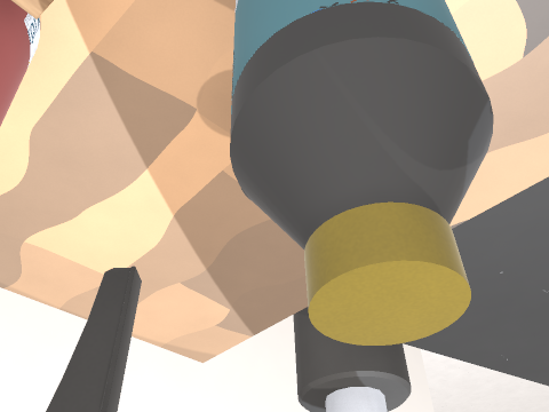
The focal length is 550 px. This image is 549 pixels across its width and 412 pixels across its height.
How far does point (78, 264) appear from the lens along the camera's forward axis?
12.74 inches

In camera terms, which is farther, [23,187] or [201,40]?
[23,187]

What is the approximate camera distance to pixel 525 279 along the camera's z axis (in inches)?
13.77

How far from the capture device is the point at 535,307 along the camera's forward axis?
376 millimetres

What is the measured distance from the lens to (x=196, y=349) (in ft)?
1.335

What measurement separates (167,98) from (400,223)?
0.162 m

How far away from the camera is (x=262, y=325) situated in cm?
38.3

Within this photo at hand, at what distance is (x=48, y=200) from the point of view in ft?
0.923

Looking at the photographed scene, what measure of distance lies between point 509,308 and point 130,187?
0.874 feet

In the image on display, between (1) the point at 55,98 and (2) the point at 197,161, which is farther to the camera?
(2) the point at 197,161

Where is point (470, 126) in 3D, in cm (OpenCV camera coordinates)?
(4.1, -1.6, 11.4)

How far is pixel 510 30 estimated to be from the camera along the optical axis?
8.45 inches

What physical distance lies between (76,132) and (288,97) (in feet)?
0.544

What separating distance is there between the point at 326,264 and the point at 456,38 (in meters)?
0.062

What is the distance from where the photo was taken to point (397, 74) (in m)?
0.106

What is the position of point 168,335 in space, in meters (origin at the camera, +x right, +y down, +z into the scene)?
(-0.075, 0.092, 0.390)

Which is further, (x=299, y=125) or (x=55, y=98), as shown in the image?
(x=55, y=98)
